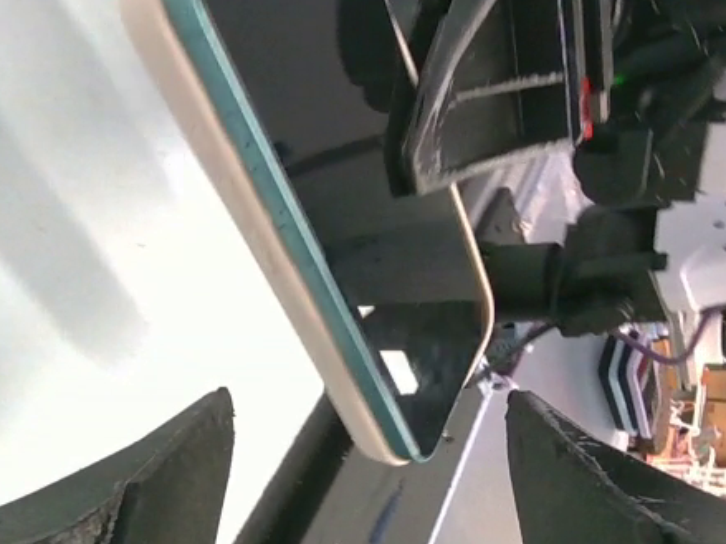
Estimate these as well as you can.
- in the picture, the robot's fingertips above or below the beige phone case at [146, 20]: below
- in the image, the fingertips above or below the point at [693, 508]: above
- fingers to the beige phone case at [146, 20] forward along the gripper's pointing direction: 1.7 inches
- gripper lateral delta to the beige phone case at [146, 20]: left: 1.7 inches
